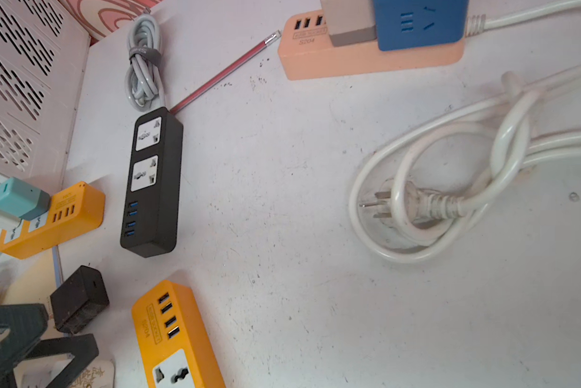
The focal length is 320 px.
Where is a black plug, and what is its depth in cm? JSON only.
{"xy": [79, 298], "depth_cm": 33.0}
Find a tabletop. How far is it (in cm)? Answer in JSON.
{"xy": [306, 247], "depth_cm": 27.3}
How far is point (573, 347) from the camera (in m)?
0.183
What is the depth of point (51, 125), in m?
0.470
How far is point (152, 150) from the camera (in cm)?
35.6
